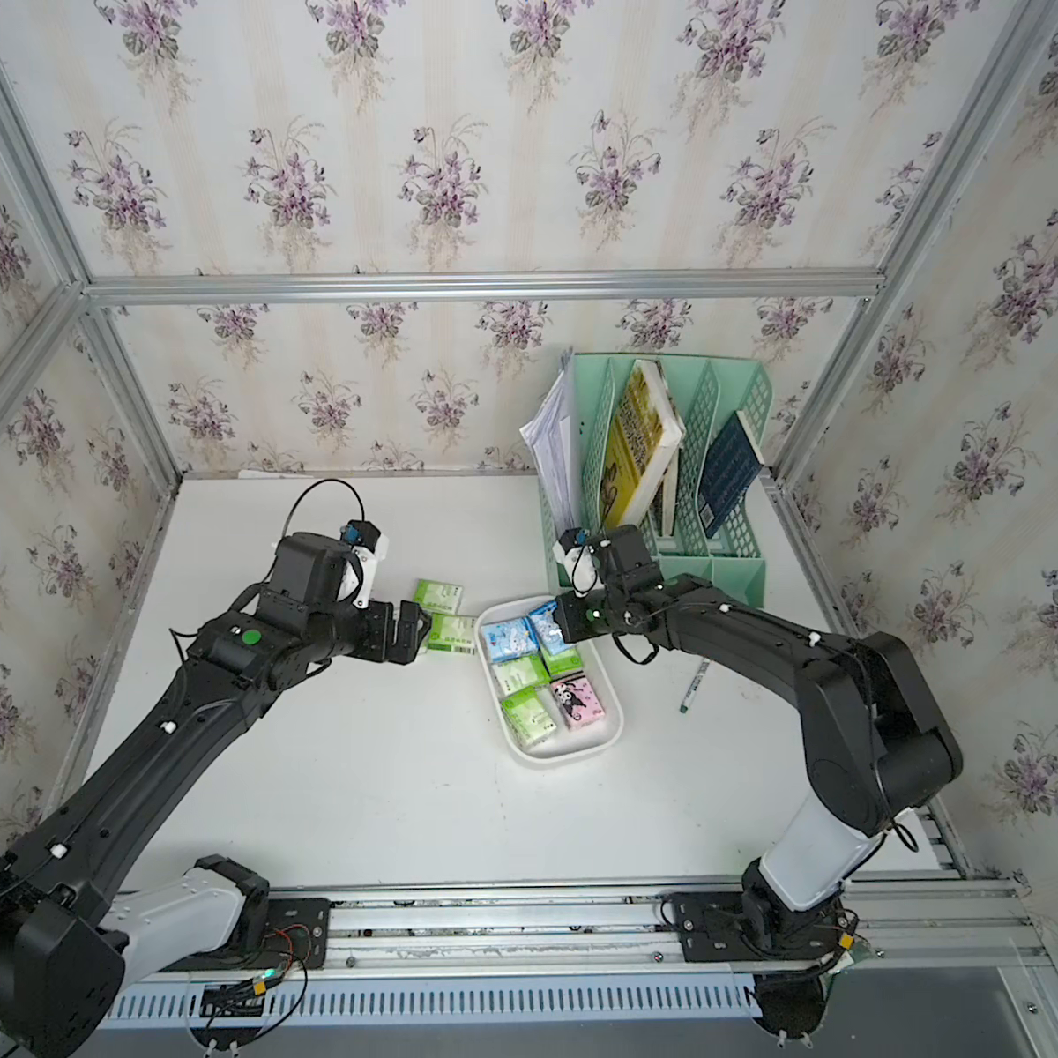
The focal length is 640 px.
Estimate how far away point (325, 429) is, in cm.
119.9
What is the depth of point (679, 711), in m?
0.931
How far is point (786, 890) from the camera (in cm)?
63.3
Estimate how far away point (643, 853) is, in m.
0.826
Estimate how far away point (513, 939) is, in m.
0.755
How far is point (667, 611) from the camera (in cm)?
66.0
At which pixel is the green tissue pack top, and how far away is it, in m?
(432, 597), 1.025 m
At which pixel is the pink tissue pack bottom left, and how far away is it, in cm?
(577, 700), 90.5 cm
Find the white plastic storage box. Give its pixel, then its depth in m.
(555, 695), 0.920 m
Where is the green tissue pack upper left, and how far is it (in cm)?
(569, 660), 94.3 cm
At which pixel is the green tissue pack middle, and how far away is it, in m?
(520, 673), 0.932 m
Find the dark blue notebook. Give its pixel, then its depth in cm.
(733, 464), 106.1 cm
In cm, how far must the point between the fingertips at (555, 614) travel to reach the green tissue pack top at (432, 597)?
20.1
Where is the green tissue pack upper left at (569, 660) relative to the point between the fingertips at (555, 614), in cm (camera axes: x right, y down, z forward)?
1.9, 6.6, -0.5
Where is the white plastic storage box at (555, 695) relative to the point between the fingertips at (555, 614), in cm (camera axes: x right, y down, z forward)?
-0.6, 11.1, -2.8
